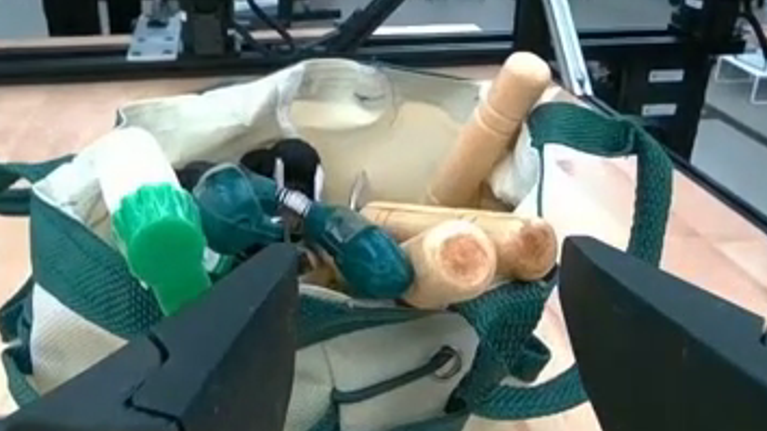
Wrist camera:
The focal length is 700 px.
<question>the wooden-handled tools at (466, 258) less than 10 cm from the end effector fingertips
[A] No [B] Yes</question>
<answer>[B] Yes</answer>
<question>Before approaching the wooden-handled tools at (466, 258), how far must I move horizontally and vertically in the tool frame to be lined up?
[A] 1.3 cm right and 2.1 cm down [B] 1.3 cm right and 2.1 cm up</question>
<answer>[A] 1.3 cm right and 2.1 cm down</answer>
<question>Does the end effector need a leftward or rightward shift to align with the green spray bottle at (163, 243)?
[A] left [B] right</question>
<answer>[A] left</answer>
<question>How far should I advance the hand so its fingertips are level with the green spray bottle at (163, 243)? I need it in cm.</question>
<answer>1.2 cm.</answer>
